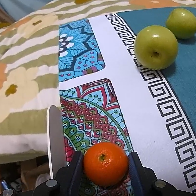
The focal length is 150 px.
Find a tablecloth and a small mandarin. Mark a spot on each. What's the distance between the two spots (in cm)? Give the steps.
Tablecloth: pixel (156, 119), depth ~ 14.3 cm
Small mandarin: pixel (106, 163), depth ~ 10.4 cm
Offset across the image ~ 5.8 cm
Depth offset = 14.3 - 10.4 = 3.9 cm
Straight-line distance = sqrt(offset across the image**2 + depth offset**2) = sqrt(5.8**2 + 3.9**2) = 7.0 cm
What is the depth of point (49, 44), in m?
0.591
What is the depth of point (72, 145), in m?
0.140
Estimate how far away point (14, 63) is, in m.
0.588
